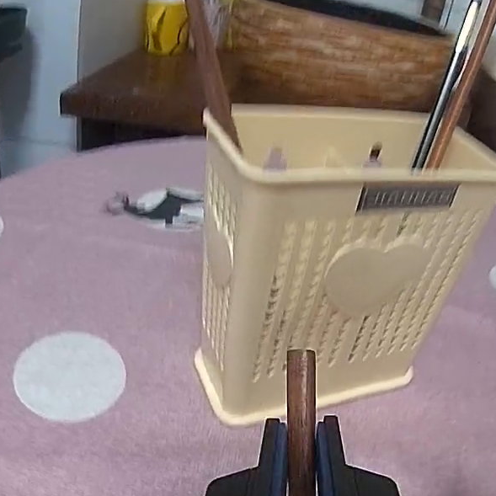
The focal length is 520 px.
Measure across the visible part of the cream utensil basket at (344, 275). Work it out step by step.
True size ≈ 16.7 cm
Opposite edges: (348, 399), (360, 110)
Size in pixels = sqrt((360 - 348)^2 + (399 - 110)^2) = 289 px
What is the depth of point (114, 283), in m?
0.350
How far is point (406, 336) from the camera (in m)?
0.294
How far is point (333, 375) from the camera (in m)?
0.287
